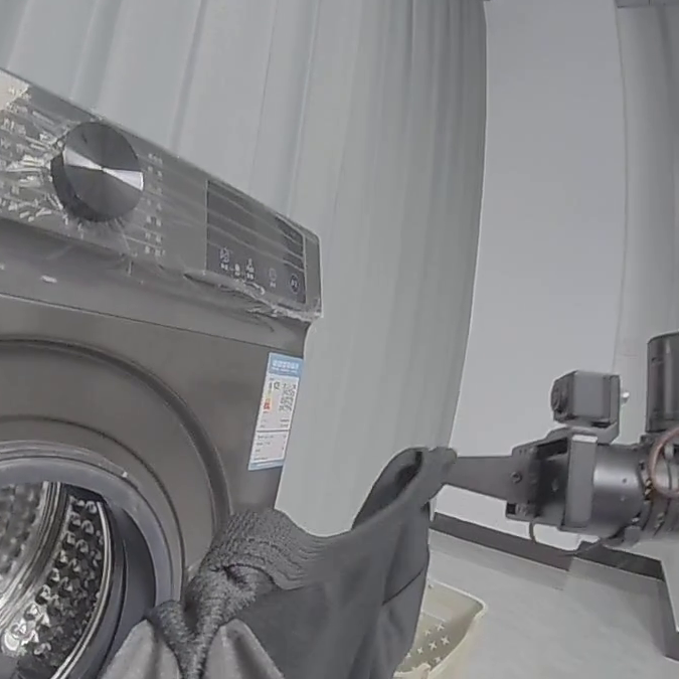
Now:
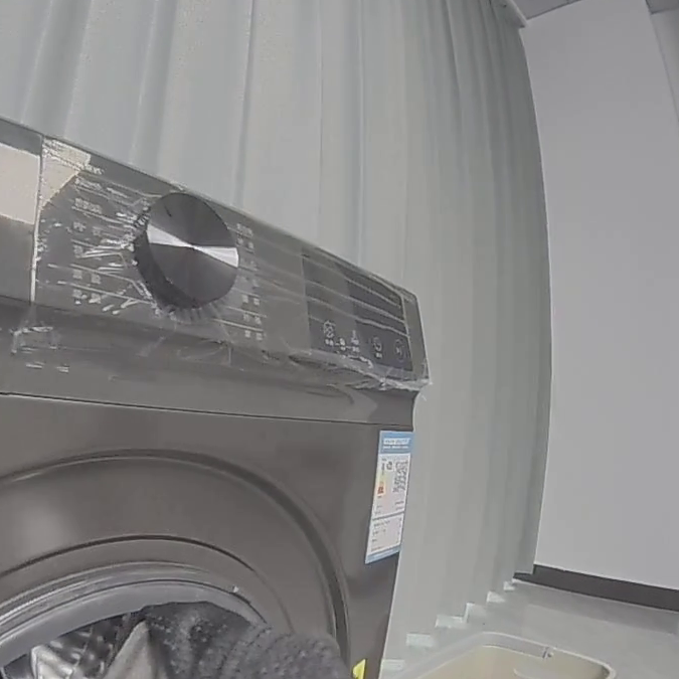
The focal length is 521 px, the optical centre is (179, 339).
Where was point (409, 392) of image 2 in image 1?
[301, 322]
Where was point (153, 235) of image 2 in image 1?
[68, 157]
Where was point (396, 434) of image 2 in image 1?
[286, 358]
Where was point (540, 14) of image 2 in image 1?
out of view
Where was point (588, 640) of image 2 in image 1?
[476, 584]
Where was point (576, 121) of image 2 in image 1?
[525, 98]
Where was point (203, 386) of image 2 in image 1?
[105, 292]
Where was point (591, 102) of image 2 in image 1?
[543, 82]
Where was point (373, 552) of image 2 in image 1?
[256, 461]
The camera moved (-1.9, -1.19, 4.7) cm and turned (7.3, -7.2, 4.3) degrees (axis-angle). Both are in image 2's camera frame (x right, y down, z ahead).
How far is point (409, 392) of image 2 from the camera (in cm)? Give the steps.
Match in image 1: (301, 322)
Lens distortion: too large to triangulate
Estimated depth ~ 44.6 cm
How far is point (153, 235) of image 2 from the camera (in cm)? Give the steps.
Match in image 1: (68, 157)
Lens distortion: too large to triangulate
Estimated depth ~ 25.3 cm
